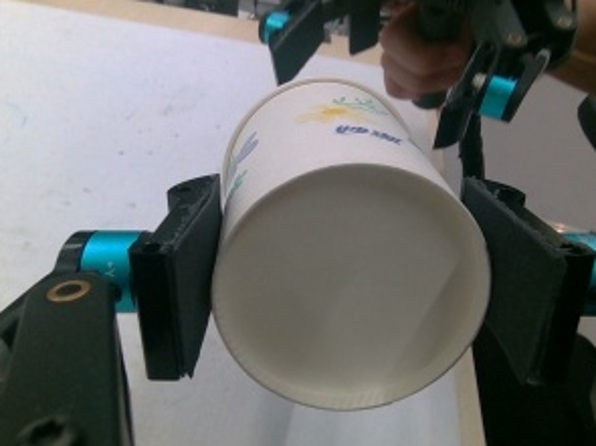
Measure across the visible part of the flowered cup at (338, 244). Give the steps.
Real size ≈ 5.0 cm
Endpoints: (220, 235), (488, 256)
Size in the image = sqrt((488 - 220)^2 + (256 - 235)^2) = 269 px
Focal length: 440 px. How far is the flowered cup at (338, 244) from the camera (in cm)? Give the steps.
Distance from the camera = focal length * real size / size in the image = 440 * 5.0 / 269 = 8.2 cm
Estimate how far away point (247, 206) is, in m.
0.080
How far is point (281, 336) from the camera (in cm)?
8.6
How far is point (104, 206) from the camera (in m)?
0.264
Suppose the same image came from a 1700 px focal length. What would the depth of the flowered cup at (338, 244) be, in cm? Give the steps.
Distance from the camera = focal length * real size / size in the image = 1700 * 5.0 / 269 = 31.6 cm
